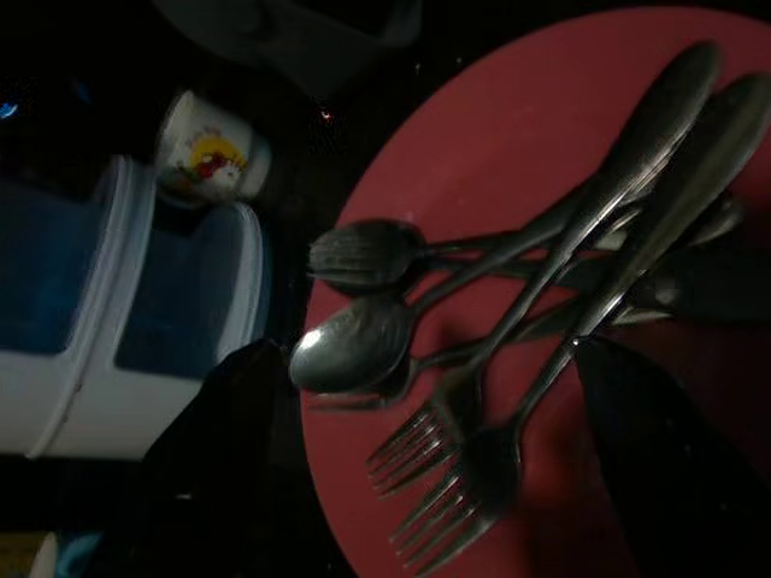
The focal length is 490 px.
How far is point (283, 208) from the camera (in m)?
0.404
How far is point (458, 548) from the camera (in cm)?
15.7
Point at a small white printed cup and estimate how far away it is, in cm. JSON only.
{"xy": [210, 152], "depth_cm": 41.3}
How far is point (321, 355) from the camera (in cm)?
22.5
